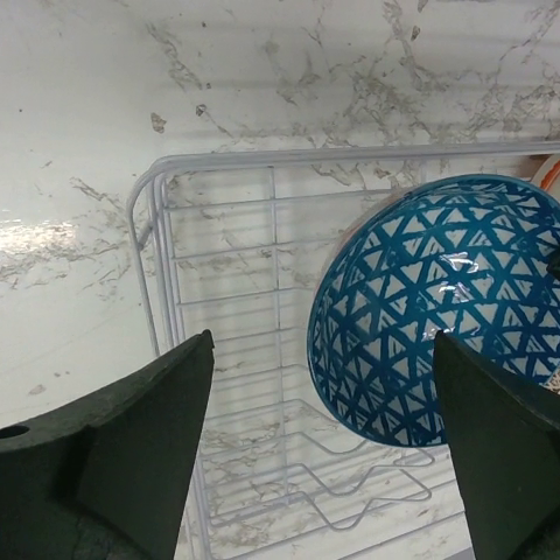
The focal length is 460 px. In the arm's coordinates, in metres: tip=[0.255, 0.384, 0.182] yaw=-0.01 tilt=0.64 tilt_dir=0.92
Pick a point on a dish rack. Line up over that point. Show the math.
Dish rack: at (233, 232)
Where the gripper would land: (216, 228)
Offset right in the picture ≈ 0.011 m
Offset up in the picture ≈ -0.004 m
Picture right, in the arm's axes = (cos(yaw), sin(yaw)) = (cos(-0.01), sin(-0.01)) = (1.000, -0.010)
Picture up, in the arm's axes = (-sin(yaw), cos(yaw)) = (0.010, 1.000)
Move = offset right × picture right + offset up × picture up = 0.011 × (1.000, -0.010) + (-0.004) × (0.010, 1.000) = (0.011, -0.004) m
Target = tip + move = (0.255, 0.384) + (0.011, -0.004) = (0.266, 0.380) m
Length of the move = √(0.011² + (-0.004)²) = 0.012 m
Lined up to begin with (within 0.02 m)? 0.012 < 0.02, so yes
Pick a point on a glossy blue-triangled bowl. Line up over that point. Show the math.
Glossy blue-triangled bowl: at (452, 259)
Where the gripper would land: (216, 228)
Offset right in the picture ≈ 0.081 m
Offset up in the picture ≈ 0.008 m, after correcting for the viewing angle (in raw pixels, the point is below the landing spot)
Picture right, in the arm's axes = (cos(yaw), sin(yaw)) = (cos(-0.01), sin(-0.01)) = (1.000, -0.010)
Picture up, in the arm's axes = (-sin(yaw), cos(yaw)) = (0.010, 1.000)
Move = offset right × picture right + offset up × picture up = 0.081 × (1.000, -0.010) + 0.008 × (0.010, 1.000) = (0.081, 0.007) m
Target = tip + move = (0.255, 0.384) + (0.081, 0.007) = (0.336, 0.391) m
Length of the move = √(0.081² + 0.007²) = 0.081 m
Lined up to begin with (within 0.02 m)? 0.081 ≥ 0.02, so no
